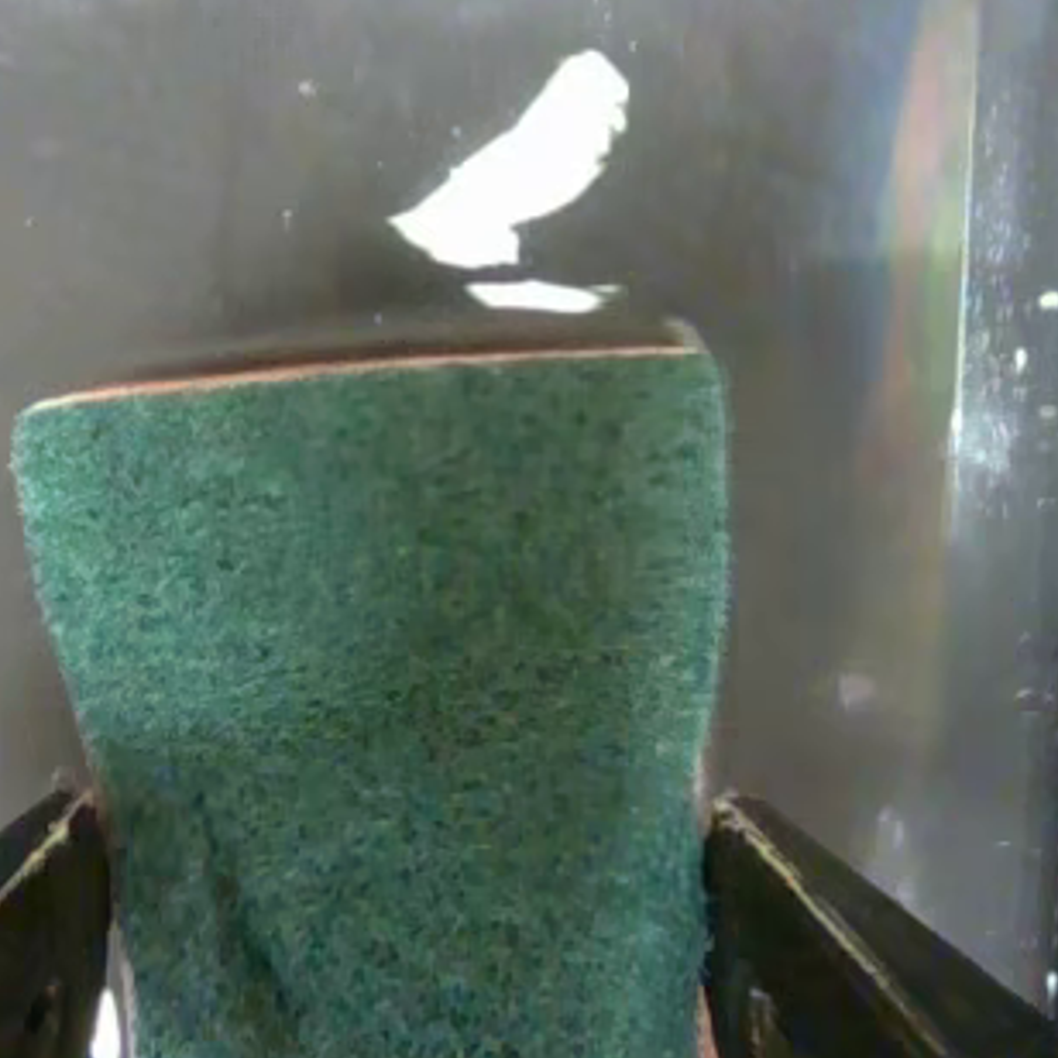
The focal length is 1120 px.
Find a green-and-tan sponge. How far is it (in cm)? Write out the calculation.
Position in the image: (383, 558)
Endpoints: (81, 724), (709, 706)
Apparent span = sqrt((709 - 81)^2 + (724 - 706)^2) = 628 px
Actual span: about 5.1 cm
Distance = focal length * actual span / apparent span = 1120 * 5.1 / 628 = 9.1 cm
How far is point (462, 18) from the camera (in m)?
0.109
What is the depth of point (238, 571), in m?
0.087
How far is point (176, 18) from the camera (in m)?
0.109
